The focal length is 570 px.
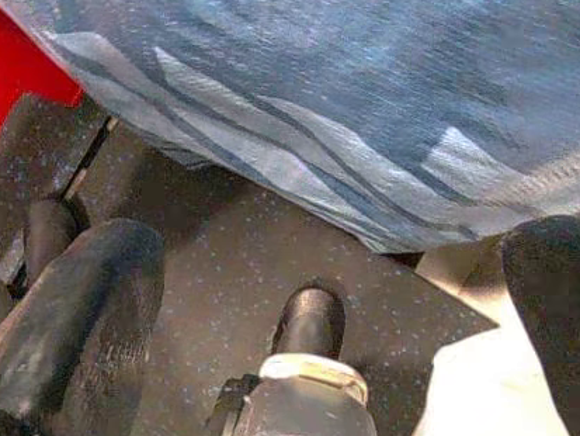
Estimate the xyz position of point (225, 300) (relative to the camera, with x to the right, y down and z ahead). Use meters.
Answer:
(-0.074, 0.094, 0.642)

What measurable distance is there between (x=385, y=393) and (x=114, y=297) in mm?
605

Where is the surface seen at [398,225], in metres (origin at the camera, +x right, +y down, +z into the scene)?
(0.067, 0.005, 0.356)

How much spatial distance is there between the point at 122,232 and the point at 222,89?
0.19m

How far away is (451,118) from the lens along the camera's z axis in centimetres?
21.0

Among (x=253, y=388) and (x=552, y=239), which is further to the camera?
(x=253, y=388)

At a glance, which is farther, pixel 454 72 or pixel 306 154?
pixel 306 154

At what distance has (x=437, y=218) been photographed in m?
0.31

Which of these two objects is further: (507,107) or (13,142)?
(13,142)

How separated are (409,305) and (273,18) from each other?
48.5 cm

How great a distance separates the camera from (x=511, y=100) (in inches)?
7.44

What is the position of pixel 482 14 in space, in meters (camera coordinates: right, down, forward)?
(0.052, -0.055, 0.159)

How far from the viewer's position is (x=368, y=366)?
0.63m

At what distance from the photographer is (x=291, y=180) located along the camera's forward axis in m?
0.36

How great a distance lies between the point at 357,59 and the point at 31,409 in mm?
168

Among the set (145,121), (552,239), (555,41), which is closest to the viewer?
(552,239)

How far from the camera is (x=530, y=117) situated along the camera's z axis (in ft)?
0.64

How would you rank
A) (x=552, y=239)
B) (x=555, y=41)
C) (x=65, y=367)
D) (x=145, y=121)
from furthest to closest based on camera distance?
1. (x=145, y=121)
2. (x=555, y=41)
3. (x=552, y=239)
4. (x=65, y=367)

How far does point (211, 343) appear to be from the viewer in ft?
2.11

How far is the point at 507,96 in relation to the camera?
0.615 ft

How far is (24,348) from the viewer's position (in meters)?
0.06

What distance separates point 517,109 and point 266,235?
1.515ft

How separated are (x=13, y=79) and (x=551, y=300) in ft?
1.77
